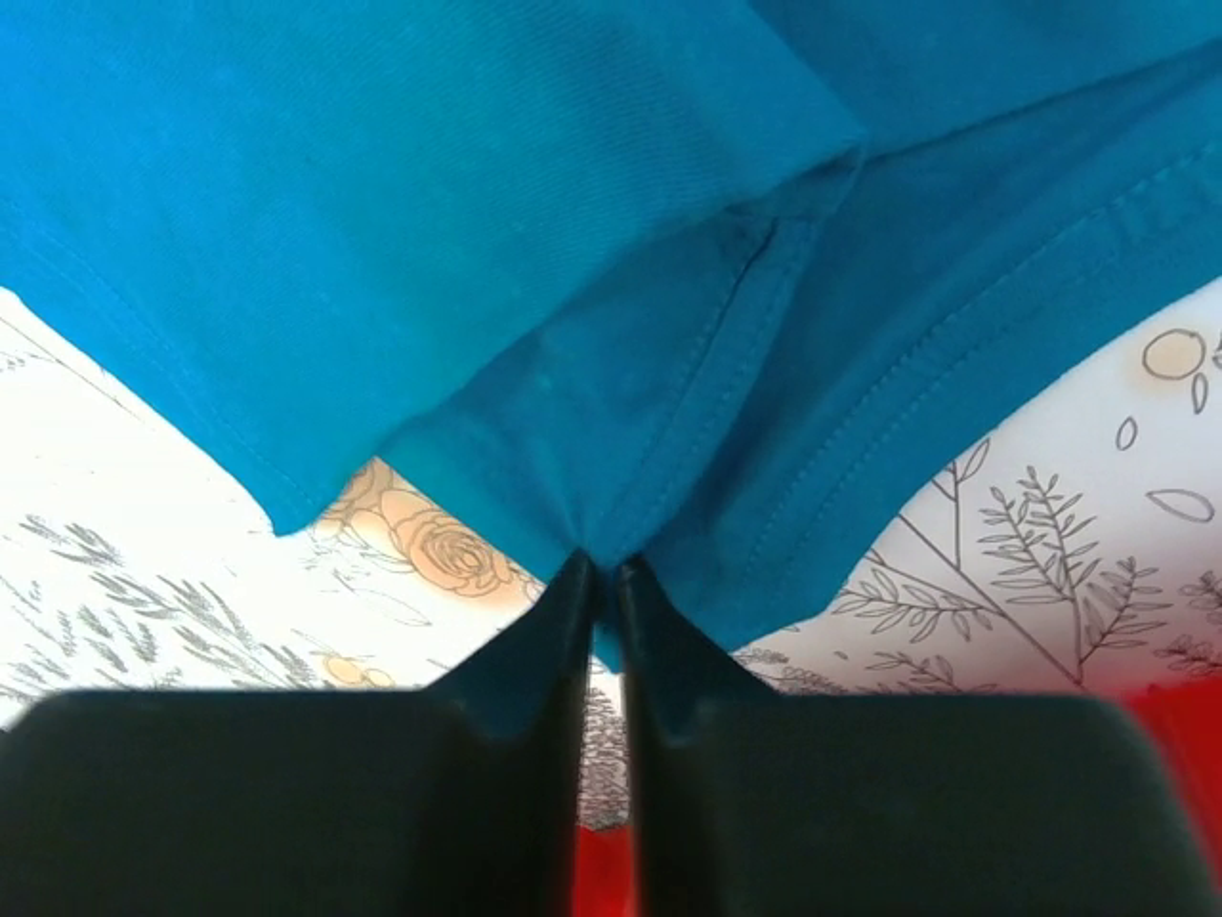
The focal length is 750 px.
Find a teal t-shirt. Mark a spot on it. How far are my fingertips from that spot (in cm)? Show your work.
Where the fingertips would meet: pixel (604, 563), depth ≈ 14.9 cm
Teal t-shirt: pixel (669, 281), depth ≈ 12.5 cm
Forward = object depth - fingertip depth = 12.5 - 14.9 = -2.4 cm
Right of the fingertips ≈ 1.1 cm
Down from the fingertips ≈ -5.0 cm
Distance = √(forward² + right² + down²) = √((-2.4)² + 1.1² + (-5.0)²) = 5.7 cm
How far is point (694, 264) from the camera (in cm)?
12.2
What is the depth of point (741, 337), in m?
0.123
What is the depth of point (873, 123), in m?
0.102
